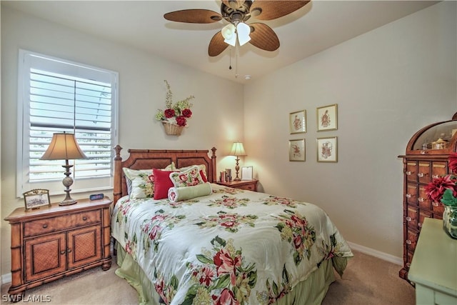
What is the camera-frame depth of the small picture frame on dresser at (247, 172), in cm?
386.3
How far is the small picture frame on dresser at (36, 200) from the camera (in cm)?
197.9
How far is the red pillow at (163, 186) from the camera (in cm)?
233.0
